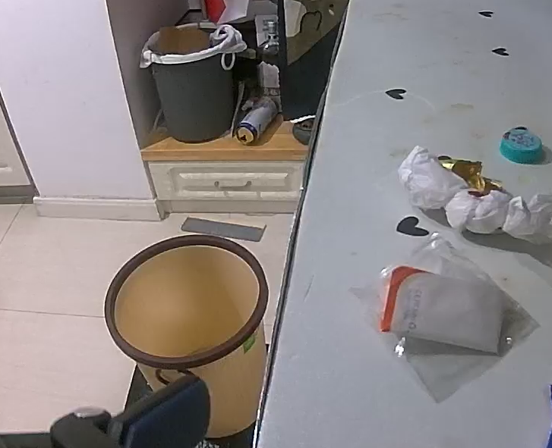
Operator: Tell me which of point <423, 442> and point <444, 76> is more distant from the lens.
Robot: Point <444, 76>.
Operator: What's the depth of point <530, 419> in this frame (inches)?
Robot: About 14.6 inches.
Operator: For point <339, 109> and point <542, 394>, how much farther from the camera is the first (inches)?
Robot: About 12.5 inches.
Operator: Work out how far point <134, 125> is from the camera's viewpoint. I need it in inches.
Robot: About 59.7 inches.
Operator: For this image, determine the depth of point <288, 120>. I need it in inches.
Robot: About 61.6 inches.
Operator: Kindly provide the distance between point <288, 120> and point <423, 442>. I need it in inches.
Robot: About 50.1 inches.
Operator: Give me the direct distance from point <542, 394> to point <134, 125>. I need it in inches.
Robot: About 52.7 inches.
